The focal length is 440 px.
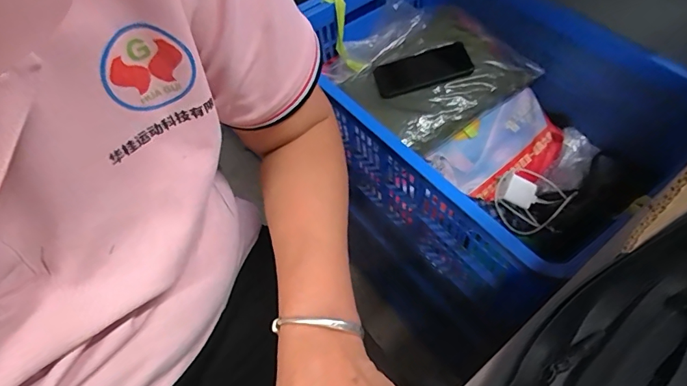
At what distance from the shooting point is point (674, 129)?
0.654m

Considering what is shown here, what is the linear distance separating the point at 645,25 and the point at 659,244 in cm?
49.4

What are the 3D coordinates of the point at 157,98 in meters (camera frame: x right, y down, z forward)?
(-0.101, -0.052, 0.249)

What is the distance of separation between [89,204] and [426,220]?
0.487 m

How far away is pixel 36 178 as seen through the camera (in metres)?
0.217

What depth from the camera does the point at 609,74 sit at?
70.2 centimetres

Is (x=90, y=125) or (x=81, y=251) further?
(x=81, y=251)

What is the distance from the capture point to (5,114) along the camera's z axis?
7.13 inches

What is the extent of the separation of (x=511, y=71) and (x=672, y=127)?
0.263m

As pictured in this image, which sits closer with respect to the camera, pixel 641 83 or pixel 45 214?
pixel 45 214

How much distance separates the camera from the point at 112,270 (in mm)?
269

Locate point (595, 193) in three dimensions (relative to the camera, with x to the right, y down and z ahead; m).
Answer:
(0.460, 0.002, 0.793)

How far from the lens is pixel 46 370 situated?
0.261m

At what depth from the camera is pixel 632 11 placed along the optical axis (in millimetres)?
627

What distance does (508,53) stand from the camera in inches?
31.22

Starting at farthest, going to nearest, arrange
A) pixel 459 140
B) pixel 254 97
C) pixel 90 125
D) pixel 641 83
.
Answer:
pixel 459 140 → pixel 641 83 → pixel 254 97 → pixel 90 125

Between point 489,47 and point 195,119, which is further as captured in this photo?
point 489,47

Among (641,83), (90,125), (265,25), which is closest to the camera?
(90,125)

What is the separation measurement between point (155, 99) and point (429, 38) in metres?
0.751

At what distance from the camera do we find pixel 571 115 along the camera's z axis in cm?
79.8

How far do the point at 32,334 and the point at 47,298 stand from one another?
0.069 feet

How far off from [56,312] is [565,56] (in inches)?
31.37

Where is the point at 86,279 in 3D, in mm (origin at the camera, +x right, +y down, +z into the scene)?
(-149, 50, 261)
